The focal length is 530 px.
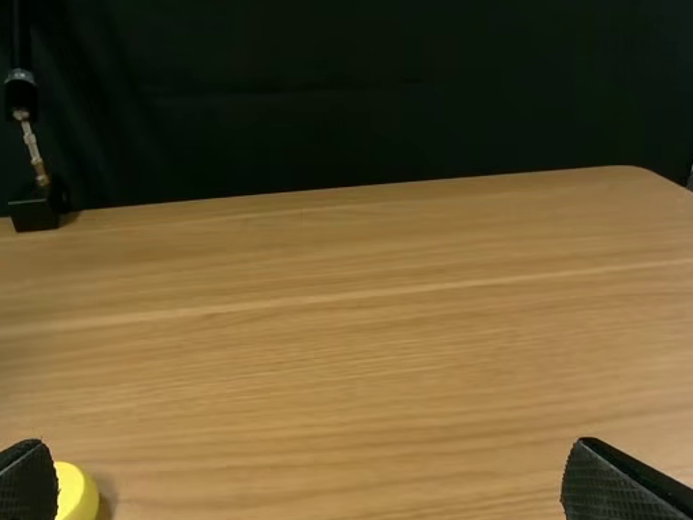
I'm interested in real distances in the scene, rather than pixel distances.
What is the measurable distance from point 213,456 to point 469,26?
0.60 m

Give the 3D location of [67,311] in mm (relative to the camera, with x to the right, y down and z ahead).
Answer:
(-225, 42, 410)

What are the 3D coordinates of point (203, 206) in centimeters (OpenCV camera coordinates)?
(-16.0, -6.0, 58.6)

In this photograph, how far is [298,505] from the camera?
0.849ft

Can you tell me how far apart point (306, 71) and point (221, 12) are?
0.396ft

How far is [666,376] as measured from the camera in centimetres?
34.3

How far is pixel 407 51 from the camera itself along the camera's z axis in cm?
67.4

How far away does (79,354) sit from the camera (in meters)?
0.36

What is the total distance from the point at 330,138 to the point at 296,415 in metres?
0.48

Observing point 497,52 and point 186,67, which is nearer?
point 186,67

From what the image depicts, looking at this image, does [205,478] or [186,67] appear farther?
[186,67]

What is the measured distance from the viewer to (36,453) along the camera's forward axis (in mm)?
86

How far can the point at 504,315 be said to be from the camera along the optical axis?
1.315ft

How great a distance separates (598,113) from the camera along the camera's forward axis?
2.482 ft

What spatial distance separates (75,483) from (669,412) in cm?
32.6

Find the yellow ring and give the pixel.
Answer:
(77,507)

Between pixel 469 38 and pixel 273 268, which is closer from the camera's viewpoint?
pixel 273 268

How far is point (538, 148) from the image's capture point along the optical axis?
76.8 cm
